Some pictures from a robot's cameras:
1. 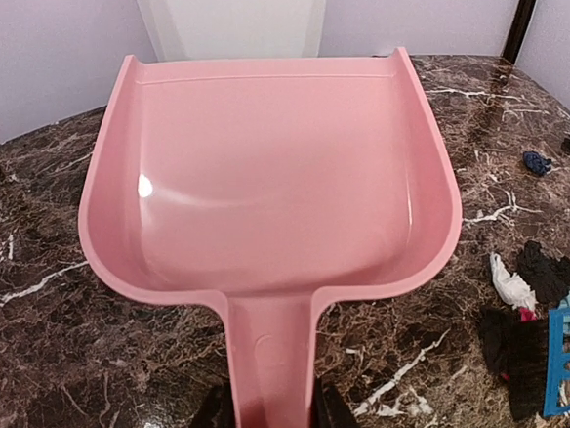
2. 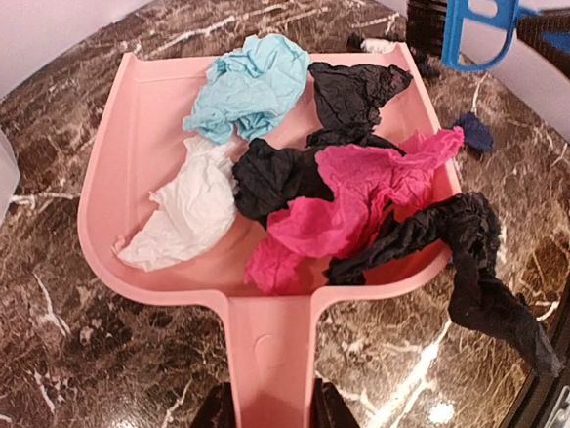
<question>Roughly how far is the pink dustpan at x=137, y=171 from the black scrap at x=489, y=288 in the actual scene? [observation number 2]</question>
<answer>13.9 centimetres</answer>
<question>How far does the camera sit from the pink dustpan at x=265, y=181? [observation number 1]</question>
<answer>14.3 centimetres</answer>
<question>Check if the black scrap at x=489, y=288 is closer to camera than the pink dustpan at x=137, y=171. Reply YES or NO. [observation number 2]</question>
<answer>YES</answer>
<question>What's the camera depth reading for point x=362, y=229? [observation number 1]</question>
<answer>13.5 centimetres</answer>
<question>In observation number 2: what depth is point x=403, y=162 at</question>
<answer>9.6 centimetres</answer>
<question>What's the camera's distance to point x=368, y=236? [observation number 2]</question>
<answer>9.8 centimetres</answer>
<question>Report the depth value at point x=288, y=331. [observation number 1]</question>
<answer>9.3 centimetres</answer>
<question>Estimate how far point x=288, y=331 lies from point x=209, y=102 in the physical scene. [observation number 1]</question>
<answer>10.8 centimetres</answer>
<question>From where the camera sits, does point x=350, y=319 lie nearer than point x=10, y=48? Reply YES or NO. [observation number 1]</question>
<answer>YES</answer>
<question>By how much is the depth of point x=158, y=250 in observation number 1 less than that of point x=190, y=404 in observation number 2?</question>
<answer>9.0 centimetres</answer>
